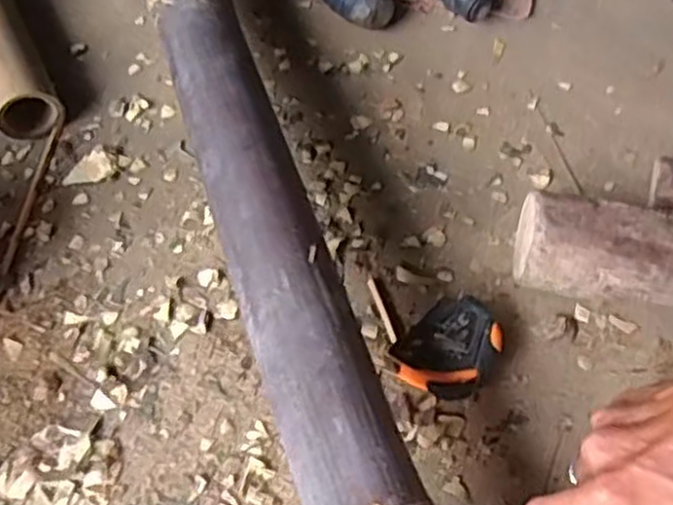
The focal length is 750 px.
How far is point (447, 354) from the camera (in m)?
0.499
